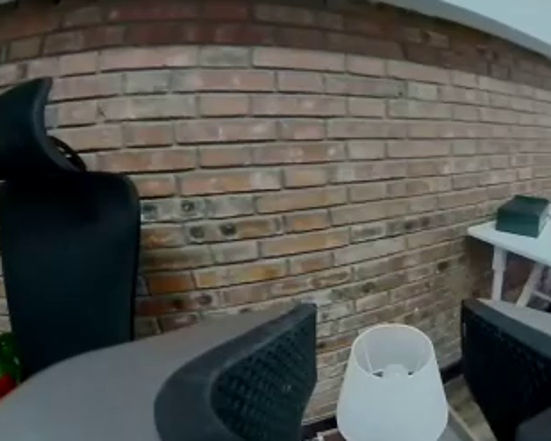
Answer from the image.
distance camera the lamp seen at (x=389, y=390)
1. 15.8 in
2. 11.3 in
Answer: 1
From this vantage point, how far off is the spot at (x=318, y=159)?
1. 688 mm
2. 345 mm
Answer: 1
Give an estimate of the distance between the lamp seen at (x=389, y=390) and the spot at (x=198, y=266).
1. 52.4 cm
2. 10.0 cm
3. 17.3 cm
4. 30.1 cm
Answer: 1
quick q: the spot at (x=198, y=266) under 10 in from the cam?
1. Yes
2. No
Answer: 2
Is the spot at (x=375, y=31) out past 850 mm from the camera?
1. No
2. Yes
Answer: 1
